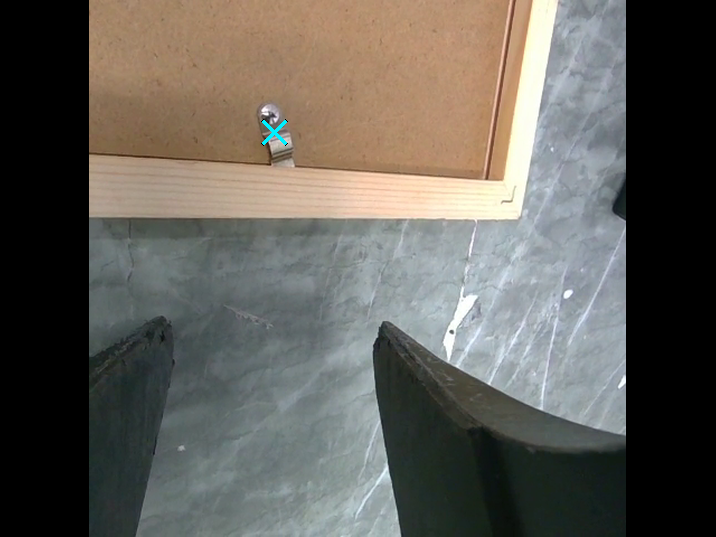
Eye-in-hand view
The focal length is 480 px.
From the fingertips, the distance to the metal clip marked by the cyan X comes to 2.3 inches.
